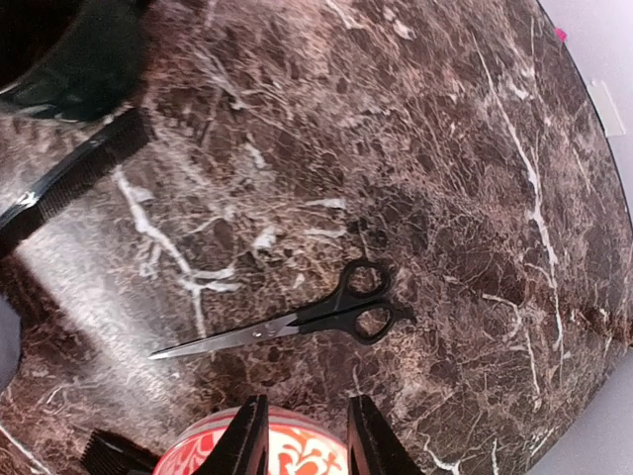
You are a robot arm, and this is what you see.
Q1. Distance the end effector must still advance to come level with the green cup (centimetres)?
A1. 5.2

Q2. What would it take, sideways and vertically, for the arm to point at the black comb at (124, 136) (centimetres)? Positive means right and down.
A2. (-10.4, -6.8)

Q3. Homework: in the wrist camera image, how far above or below the gripper axis is the green cup (centimetres)? Use signs: + is down.
A3. -11.0

